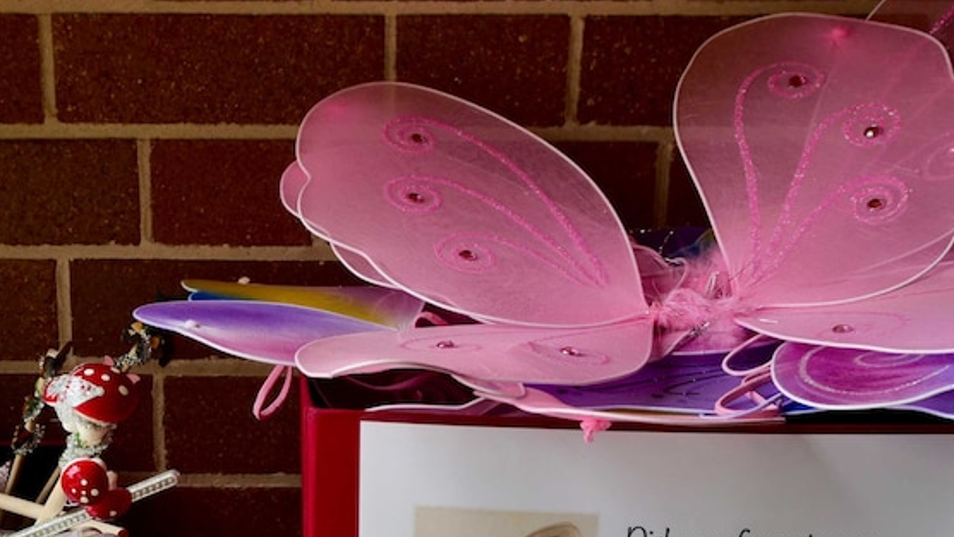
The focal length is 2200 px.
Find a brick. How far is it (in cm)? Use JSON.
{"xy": [208, 66], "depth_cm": 142.1}
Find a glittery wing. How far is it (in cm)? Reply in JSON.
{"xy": [488, 352], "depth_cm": 115.4}
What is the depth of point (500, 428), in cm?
115.1
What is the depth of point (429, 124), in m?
1.273
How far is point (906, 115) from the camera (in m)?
1.222
